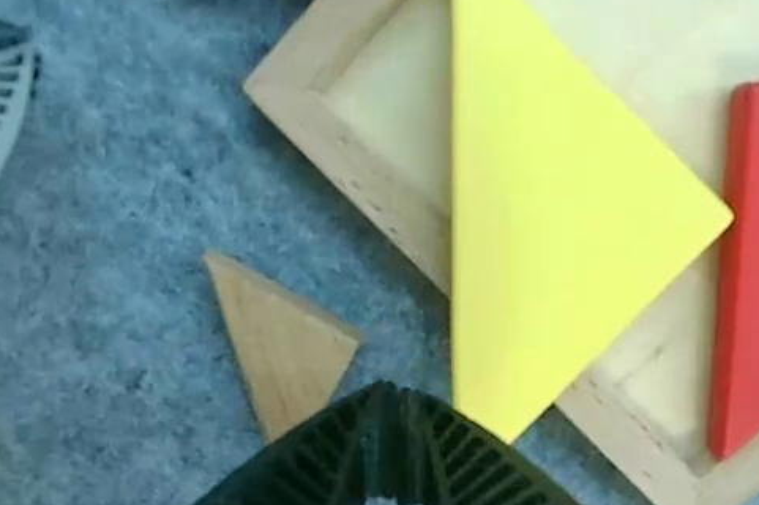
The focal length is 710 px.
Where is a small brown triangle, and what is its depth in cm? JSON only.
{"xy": [284, 341], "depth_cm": 13.4}
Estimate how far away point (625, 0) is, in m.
0.124
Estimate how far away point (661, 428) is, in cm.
13.6
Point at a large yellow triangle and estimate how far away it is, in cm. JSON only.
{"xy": [549, 229], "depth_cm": 12.3}
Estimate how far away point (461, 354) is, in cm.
12.6
